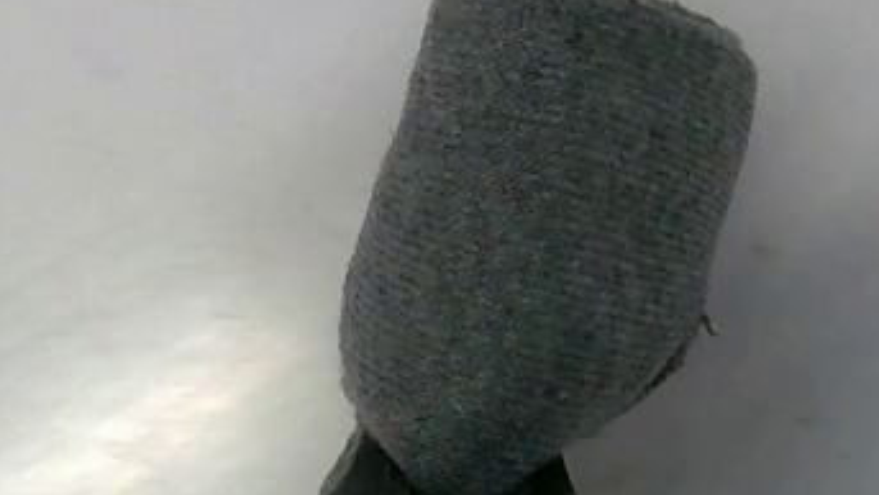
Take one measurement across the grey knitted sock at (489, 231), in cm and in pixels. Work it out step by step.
True size ≈ 4.1 cm
Edge pixels: (371, 195), (702, 297)
Size in pixels = √((702 − 371)² + (297 − 195)²) = 346 px
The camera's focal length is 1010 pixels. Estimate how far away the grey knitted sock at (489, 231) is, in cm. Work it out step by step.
Distance from the camera = focal length × true size ÷ size in pixels = 1010 × 4.1 ÷ 346 = 12.0 cm
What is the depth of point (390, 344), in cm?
11.4
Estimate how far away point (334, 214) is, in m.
0.181
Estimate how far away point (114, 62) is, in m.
0.180
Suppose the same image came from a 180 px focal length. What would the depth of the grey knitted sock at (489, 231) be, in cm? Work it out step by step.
Distance from the camera = focal length × true size ÷ size in pixels = 180 × 4.1 ÷ 346 = 2.1 cm
